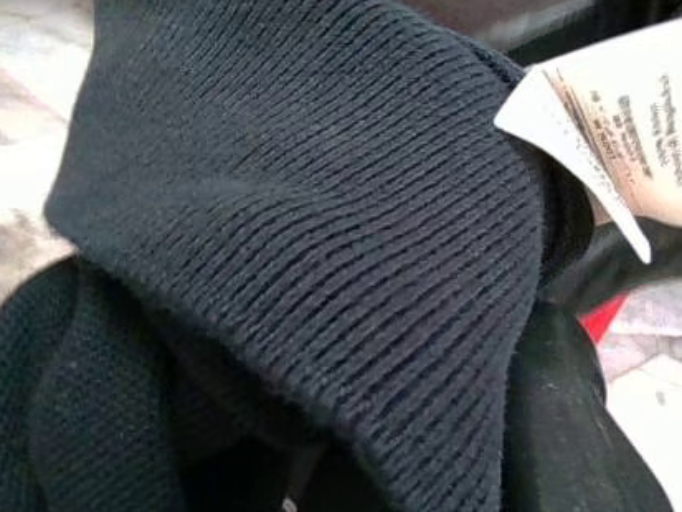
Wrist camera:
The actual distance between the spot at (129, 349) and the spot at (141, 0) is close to 5.0 centimeters.
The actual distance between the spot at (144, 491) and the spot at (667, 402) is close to 100.1 centimeters.
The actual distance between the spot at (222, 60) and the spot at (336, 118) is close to 1.9 centimeters.
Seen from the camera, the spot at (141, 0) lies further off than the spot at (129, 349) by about 2.2 centimeters.
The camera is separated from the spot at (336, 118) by 7.8 centimeters.
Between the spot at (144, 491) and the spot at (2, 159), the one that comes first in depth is the spot at (144, 491).
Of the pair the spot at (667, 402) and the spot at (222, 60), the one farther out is the spot at (667, 402).
